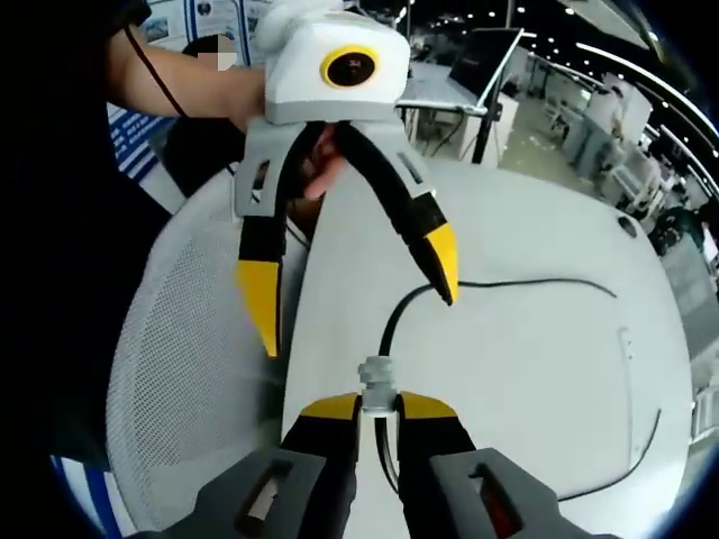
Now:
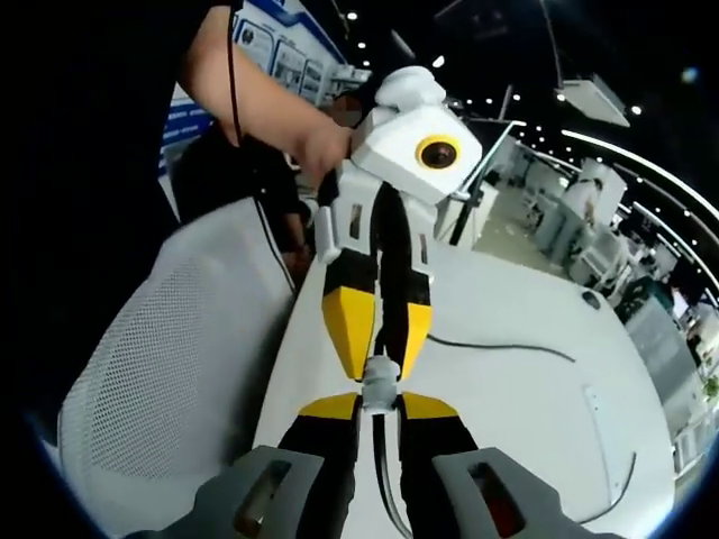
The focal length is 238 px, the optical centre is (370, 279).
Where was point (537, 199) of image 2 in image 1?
[560, 111]
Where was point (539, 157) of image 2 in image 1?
[557, 69]
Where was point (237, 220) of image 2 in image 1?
[221, 193]
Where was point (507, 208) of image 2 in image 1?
[529, 119]
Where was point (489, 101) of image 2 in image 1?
[492, 14]
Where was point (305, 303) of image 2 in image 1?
[318, 256]
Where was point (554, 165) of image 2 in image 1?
[573, 77]
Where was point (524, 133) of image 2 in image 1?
[535, 44]
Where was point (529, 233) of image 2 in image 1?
[556, 144]
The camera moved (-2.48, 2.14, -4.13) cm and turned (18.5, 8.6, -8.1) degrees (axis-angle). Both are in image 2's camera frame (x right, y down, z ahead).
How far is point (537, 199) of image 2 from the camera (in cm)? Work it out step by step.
Same point in image 1: (560, 111)
Lens distortion: too large to triangulate
Depth ≈ 342.9 cm
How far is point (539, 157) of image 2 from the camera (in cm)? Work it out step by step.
Same point in image 1: (557, 69)
Lens distortion: too large to triangulate
Depth ≈ 368.3 cm
